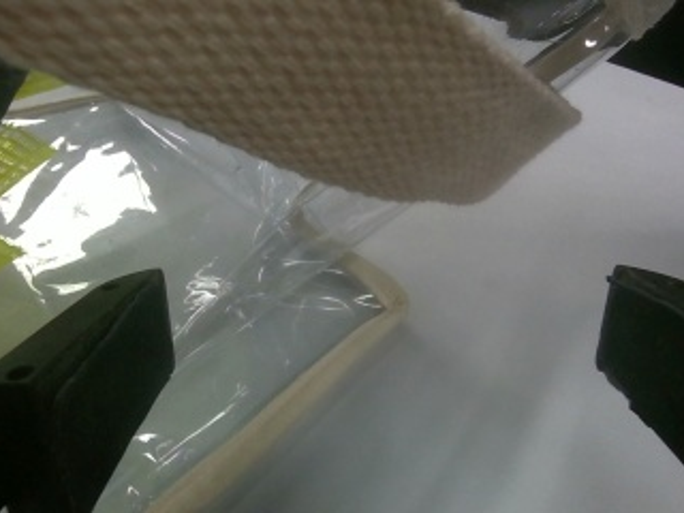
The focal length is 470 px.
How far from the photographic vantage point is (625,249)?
25.7cm

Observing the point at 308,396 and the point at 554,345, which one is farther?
the point at 554,345

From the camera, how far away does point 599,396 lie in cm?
18.0

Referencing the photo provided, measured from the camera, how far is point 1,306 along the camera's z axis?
0.540ft

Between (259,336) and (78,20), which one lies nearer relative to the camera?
(78,20)

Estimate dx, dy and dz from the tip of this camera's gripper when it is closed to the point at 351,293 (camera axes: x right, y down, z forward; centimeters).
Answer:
(-0.5, 0.8, 7.9)

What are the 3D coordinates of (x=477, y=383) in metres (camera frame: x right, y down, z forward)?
(0.051, 0.048, 0.175)

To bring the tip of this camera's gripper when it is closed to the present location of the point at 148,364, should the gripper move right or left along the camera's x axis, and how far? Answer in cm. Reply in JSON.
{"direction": "left", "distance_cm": 4.2}

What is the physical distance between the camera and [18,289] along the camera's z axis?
17.1 centimetres

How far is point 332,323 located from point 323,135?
0.134 meters

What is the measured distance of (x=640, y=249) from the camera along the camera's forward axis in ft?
0.852

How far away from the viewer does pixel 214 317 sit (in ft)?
0.574

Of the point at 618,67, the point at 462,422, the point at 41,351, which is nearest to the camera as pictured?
the point at 41,351

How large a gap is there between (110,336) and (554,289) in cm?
20.6

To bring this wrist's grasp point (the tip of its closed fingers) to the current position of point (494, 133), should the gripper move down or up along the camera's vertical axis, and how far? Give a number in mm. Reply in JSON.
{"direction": "up", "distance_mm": 25}

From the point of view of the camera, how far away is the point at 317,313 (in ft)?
0.603

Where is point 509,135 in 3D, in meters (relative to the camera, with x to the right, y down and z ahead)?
(0.025, -0.018, 0.069)

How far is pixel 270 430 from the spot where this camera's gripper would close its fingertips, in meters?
0.060

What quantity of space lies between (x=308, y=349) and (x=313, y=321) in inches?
0.51

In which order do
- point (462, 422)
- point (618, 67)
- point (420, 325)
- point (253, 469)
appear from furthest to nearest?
1. point (618, 67)
2. point (420, 325)
3. point (462, 422)
4. point (253, 469)

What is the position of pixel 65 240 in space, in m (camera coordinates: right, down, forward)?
(-0.116, -0.007, 0.192)

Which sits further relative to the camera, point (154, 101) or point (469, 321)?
point (469, 321)

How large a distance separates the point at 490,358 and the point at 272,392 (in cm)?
8.8

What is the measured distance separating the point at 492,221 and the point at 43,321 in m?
0.214

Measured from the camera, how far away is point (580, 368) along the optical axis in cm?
18.9

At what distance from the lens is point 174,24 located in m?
0.041

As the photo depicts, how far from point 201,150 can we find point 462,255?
0.152 m
